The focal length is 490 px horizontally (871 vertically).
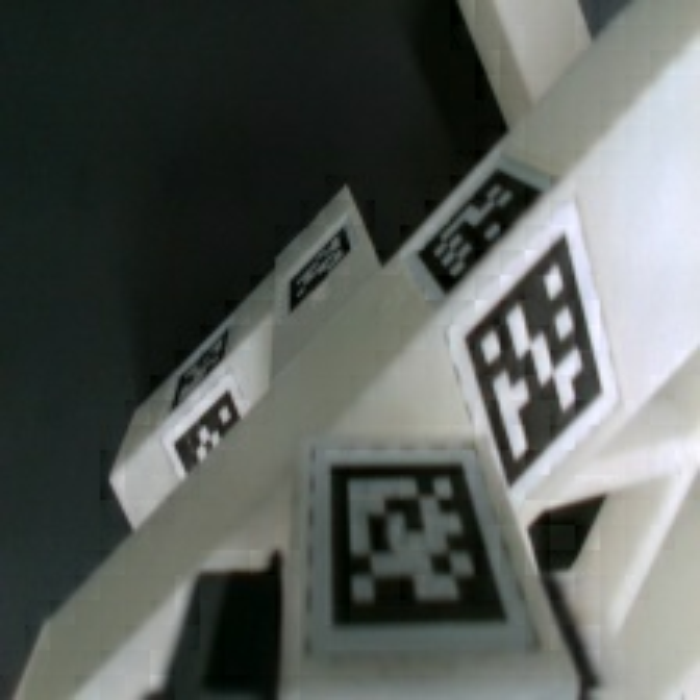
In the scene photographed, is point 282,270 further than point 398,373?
Yes

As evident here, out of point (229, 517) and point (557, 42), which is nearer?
point (229, 517)

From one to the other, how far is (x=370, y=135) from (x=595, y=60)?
0.273 ft

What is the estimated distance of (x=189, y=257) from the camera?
170 mm

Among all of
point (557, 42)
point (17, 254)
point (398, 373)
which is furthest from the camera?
point (17, 254)

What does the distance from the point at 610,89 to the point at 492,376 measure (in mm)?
37

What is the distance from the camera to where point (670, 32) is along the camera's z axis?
88 millimetres

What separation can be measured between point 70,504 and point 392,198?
0.132m

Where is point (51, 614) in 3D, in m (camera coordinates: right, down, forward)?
(-0.114, 0.057, 0.187)

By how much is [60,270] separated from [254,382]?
7.6 cm

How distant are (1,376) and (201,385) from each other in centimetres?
8.2

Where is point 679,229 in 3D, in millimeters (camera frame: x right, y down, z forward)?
(57, -11, 88)

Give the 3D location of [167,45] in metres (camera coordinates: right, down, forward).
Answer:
(-0.060, -0.053, 0.157)

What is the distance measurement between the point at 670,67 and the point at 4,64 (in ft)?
0.580

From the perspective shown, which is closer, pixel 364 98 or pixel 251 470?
pixel 251 470

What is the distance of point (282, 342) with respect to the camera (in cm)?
12.2

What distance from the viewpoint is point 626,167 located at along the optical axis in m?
0.085

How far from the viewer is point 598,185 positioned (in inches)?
3.37

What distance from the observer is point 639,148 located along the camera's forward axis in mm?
85

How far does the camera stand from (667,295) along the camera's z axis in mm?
90

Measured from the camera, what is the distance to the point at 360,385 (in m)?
0.091

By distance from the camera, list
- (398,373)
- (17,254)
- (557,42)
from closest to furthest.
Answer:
1. (398,373)
2. (557,42)
3. (17,254)

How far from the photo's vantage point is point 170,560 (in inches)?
3.91
